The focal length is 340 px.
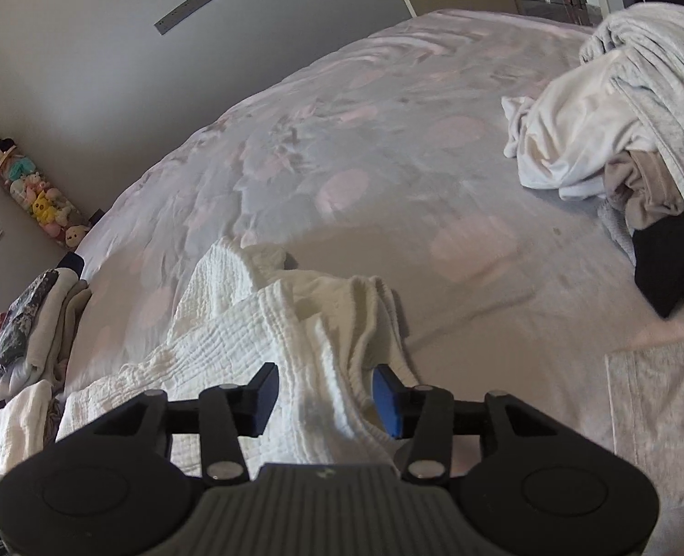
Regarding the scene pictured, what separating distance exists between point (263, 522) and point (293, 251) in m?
0.328

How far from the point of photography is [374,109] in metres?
0.490

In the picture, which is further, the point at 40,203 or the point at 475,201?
the point at 40,203

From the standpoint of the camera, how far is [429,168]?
341mm

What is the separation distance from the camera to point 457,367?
20.5cm

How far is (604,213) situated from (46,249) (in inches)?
101.69

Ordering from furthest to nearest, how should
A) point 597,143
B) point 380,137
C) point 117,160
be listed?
point 117,160, point 380,137, point 597,143

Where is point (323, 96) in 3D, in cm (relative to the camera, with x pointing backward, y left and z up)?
(-64.5, 3.5, 37.7)

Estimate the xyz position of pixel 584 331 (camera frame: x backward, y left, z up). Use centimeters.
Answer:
(-17.5, -15.3, -3.2)

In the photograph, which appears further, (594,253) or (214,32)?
(214,32)

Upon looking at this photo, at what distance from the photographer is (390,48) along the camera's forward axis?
2.287 feet

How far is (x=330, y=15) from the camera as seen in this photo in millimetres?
1414

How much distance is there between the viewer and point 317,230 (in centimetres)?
36.3

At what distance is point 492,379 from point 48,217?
2460mm

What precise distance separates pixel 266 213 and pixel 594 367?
1.302ft

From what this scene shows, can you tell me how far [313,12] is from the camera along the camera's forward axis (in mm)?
1394

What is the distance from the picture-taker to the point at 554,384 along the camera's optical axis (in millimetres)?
167

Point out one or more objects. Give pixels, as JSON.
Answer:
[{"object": "grey garment", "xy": [653, 416]}]
